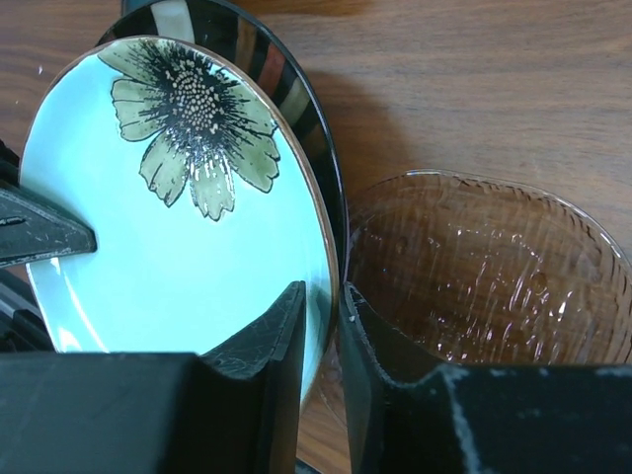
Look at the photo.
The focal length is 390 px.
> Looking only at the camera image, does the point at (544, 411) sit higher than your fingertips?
No
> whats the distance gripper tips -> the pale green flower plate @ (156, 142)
Approximately 115 mm
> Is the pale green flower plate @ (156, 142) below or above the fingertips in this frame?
Above
